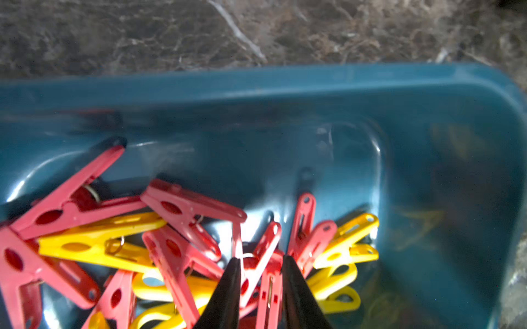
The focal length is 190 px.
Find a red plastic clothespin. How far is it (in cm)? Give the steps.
Location: (116, 305)
Edges: (101, 297), (134, 314)
Apparent size = sqrt((134 - 101)^2 + (314 - 297)^2) = 37 px
Physical size: about 2.1 cm
Distance = focal length * physical size / apparent size = 190 * 2.1 / 37 = 10.8 cm
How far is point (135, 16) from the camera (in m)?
0.089
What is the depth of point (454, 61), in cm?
13.7
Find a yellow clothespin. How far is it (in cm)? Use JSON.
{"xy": [343, 252], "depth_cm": 12.9}
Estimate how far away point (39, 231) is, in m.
0.085
